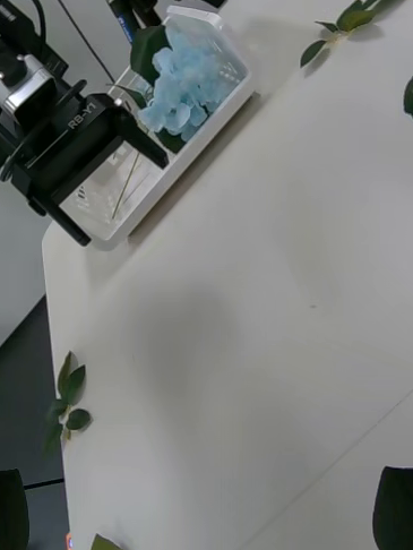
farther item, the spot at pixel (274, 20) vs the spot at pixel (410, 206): The spot at pixel (274, 20).
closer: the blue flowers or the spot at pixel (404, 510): The spot at pixel (404, 510).
